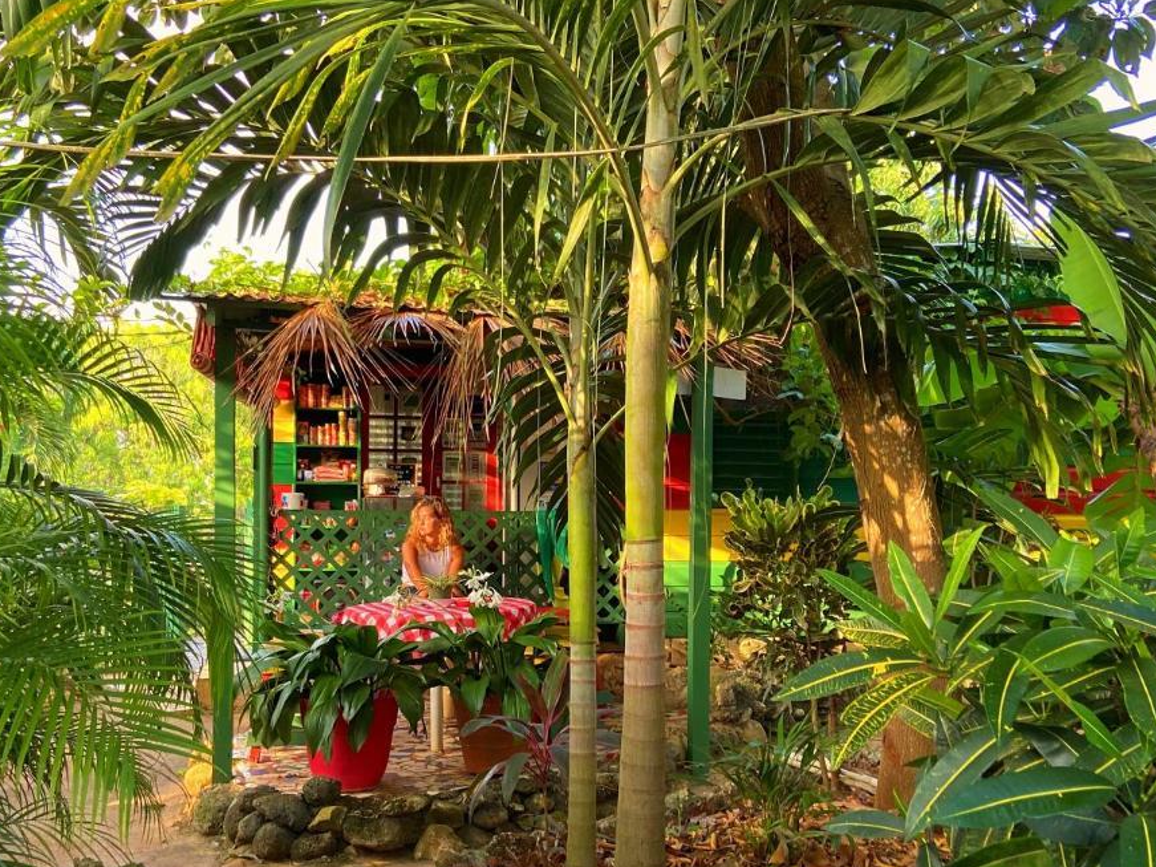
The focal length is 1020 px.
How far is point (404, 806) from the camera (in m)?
4.922
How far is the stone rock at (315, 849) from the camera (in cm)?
481.2
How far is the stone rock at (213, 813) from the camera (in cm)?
521.9
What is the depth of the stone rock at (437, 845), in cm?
479.7
